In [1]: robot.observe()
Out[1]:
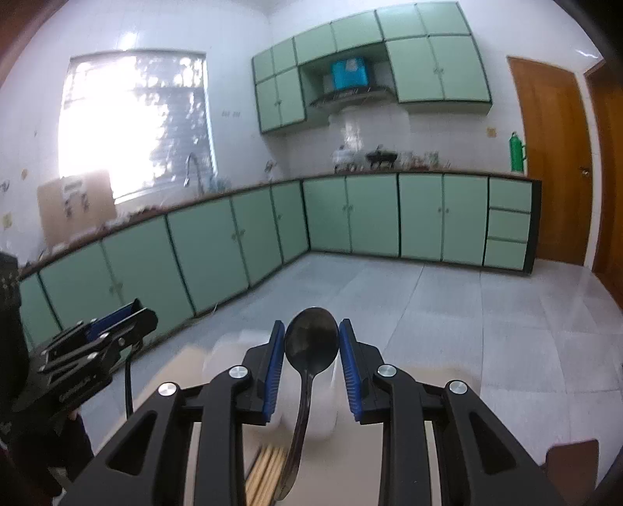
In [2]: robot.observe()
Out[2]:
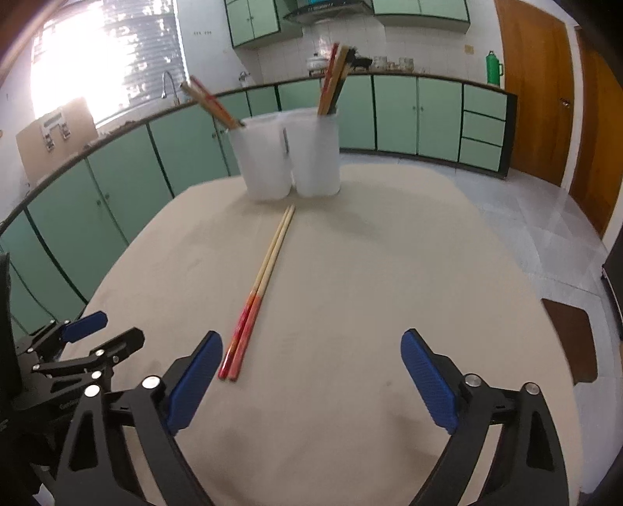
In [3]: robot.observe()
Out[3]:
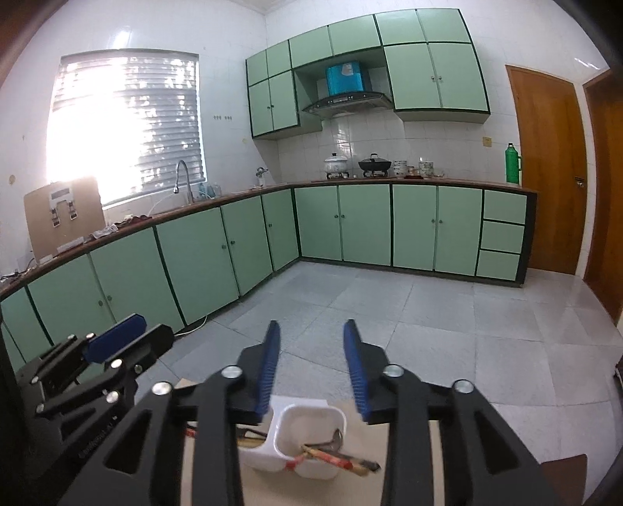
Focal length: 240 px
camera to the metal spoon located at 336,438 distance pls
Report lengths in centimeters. 20.3 centimetres
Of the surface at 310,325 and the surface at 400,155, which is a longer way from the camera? the surface at 400,155
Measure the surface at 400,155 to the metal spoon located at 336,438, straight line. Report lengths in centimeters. 238.5 centimetres
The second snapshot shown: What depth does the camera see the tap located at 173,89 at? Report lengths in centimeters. 134.2 centimetres
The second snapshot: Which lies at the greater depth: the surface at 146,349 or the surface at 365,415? the surface at 146,349
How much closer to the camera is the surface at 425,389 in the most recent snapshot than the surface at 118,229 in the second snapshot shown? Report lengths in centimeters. 96.6 centimetres
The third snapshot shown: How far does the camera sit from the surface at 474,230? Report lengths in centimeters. 148.9 centimetres
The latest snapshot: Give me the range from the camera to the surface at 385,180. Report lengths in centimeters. 173.1 centimetres
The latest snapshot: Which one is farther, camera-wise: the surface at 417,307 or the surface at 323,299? the surface at 323,299
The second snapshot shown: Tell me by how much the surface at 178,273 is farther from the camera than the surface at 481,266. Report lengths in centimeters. 5.8 centimetres
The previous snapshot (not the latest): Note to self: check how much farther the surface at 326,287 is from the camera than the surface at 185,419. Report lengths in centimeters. 15.0 centimetres
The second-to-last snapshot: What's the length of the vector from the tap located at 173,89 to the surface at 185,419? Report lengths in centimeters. 227.9 centimetres
